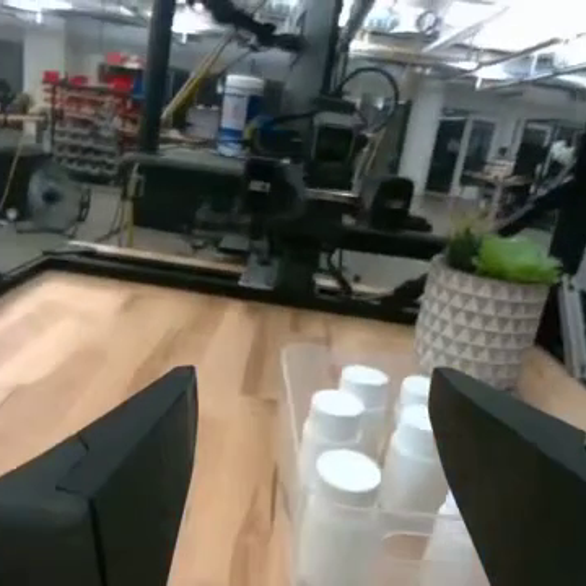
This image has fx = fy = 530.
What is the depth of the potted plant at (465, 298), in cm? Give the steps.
Real span ≈ 14.3 cm
Endpoints: (427, 283), (536, 327)
Span in pixels = √((536 − 427)² + (327 − 283)²) = 118 px
Distance = focal length × real span / span in pixels = 530 × 14.3 / 118 = 64.2 cm
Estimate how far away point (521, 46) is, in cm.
416.0
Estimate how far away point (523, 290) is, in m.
0.63
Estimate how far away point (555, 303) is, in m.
0.86
